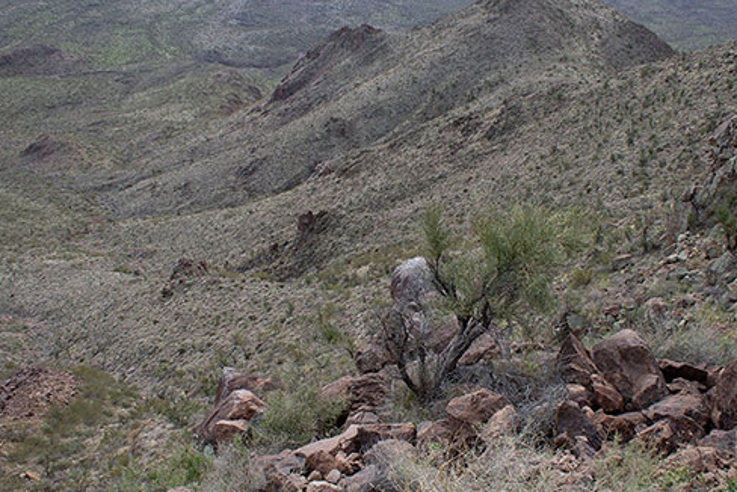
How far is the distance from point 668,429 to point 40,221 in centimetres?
4008

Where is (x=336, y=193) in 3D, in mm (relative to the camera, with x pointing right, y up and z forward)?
(-1428, 2317, 26099)

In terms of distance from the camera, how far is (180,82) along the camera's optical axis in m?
70.8

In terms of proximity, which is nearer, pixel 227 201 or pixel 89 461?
pixel 89 461

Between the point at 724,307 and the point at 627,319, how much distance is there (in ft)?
4.22

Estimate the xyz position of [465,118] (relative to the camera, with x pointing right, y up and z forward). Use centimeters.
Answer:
(443, 579, 2641)

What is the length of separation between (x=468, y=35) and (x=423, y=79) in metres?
4.45

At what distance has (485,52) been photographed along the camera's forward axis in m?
34.4

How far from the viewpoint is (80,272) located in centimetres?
2681

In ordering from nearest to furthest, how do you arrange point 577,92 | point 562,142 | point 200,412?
point 200,412 → point 562,142 → point 577,92

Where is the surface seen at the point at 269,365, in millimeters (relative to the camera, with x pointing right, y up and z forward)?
(-2083, -2539, 12431)

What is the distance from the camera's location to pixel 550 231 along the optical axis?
25.3ft

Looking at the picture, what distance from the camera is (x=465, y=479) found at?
3763 mm

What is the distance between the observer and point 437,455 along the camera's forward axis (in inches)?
186

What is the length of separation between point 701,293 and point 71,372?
13.6m

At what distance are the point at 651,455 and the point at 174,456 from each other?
5898 millimetres

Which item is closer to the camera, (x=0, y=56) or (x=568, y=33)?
(x=568, y=33)

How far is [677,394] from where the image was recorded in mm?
5267

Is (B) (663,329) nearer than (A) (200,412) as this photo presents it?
Yes

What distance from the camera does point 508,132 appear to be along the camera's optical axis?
23415mm

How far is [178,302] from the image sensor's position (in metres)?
18.5

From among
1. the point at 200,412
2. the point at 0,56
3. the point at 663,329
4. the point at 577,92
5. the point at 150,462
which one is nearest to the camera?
the point at 663,329

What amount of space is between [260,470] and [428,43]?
1525 inches
